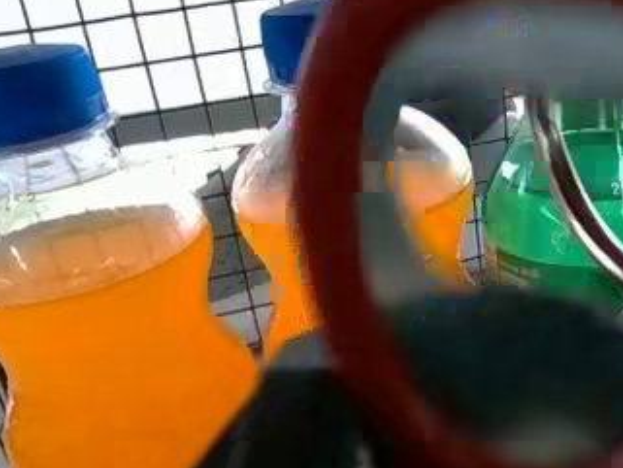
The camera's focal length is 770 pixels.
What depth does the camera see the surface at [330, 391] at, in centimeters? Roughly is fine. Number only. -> 7
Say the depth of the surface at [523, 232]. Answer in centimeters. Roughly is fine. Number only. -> 18
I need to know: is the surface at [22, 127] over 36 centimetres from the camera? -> no
